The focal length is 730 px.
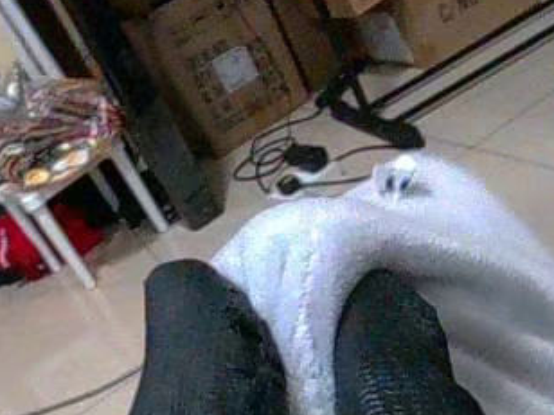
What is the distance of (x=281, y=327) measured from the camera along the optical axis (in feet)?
0.262

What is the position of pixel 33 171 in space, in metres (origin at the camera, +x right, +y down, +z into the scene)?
(-0.469, -0.069, 1.390)

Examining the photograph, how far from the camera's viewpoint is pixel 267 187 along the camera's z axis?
152.7 centimetres

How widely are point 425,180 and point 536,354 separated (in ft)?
0.134

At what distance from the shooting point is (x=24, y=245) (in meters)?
1.610

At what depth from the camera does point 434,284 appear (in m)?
0.099

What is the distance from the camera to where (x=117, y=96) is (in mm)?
1412

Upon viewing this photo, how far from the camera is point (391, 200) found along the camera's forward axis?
0.126 m

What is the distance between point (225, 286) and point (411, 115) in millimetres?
1430

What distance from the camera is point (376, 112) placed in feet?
5.202

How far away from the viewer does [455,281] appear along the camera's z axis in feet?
0.330

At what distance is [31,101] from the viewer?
134.9 centimetres

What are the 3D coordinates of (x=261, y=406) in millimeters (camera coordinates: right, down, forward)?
(-1, 18, 64)

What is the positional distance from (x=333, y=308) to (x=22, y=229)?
1608mm

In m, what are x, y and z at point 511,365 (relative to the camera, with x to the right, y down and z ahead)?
(0.032, 0.022, 0.102)
